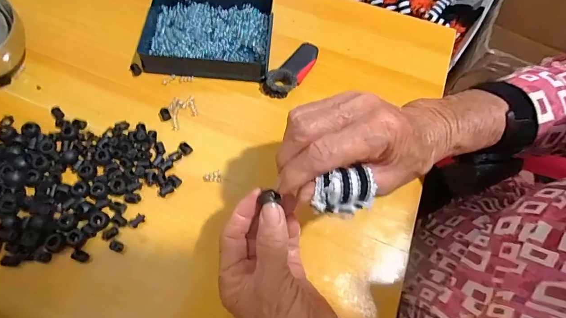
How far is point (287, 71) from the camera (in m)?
0.382
